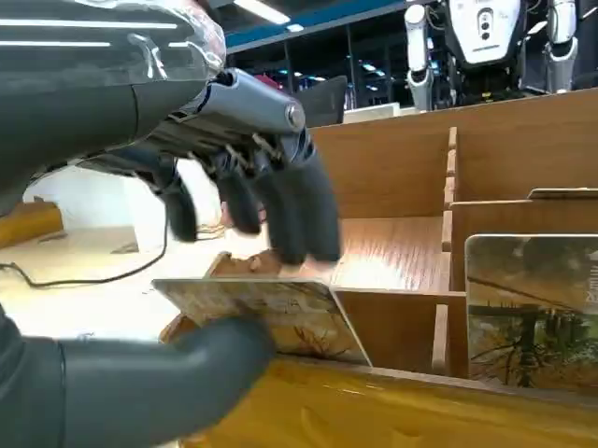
[request] Along the viewing direction, how far away is the surface at x=498, y=155? Use a full sentence.
[reply] As far as I can tell, the surface at x=498, y=155 is 23.2cm from the camera.
[request] Between the surface at x=427, y=393 and the surface at x=430, y=25, which is at greater depth? Use a full sentence.
[reply] Measured from the camera, the farther of the surface at x=427, y=393 and the surface at x=430, y=25 is the surface at x=430, y=25.
[request] which is deeper the surface at x=138, y=287 or the picture card located at x=267, y=308
Use a full sentence.
[reply] Of the surface at x=138, y=287 and the picture card located at x=267, y=308, the more distant from the viewpoint is the surface at x=138, y=287.
